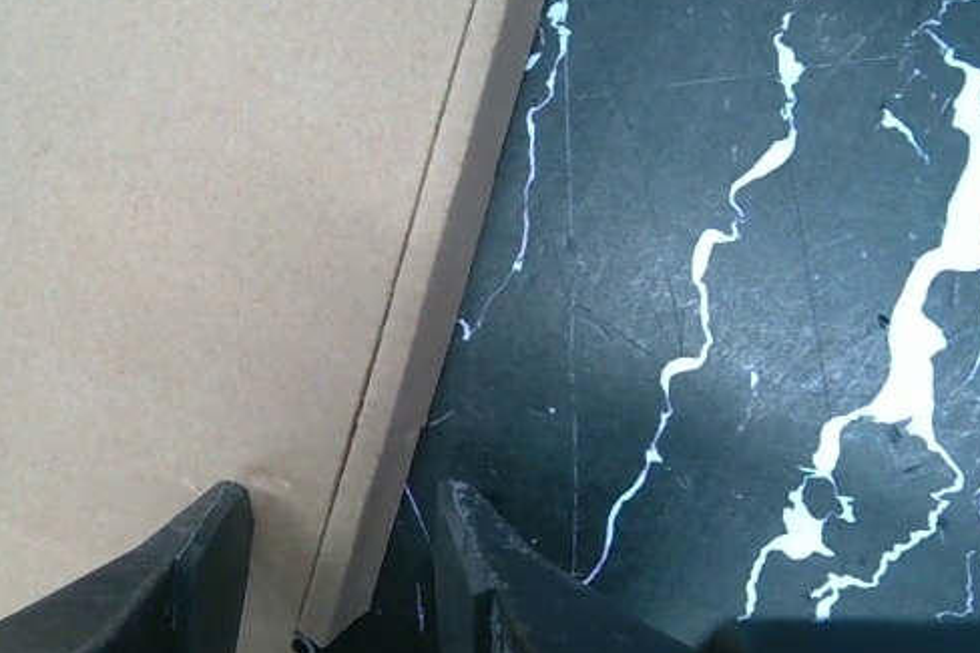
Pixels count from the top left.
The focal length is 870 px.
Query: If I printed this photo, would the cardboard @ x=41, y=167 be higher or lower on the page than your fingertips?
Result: Higher.
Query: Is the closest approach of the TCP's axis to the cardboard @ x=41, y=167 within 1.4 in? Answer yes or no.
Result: No.
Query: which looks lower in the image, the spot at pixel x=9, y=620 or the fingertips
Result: The spot at pixel x=9, y=620.
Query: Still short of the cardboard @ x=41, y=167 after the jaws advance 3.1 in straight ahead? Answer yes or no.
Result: No.
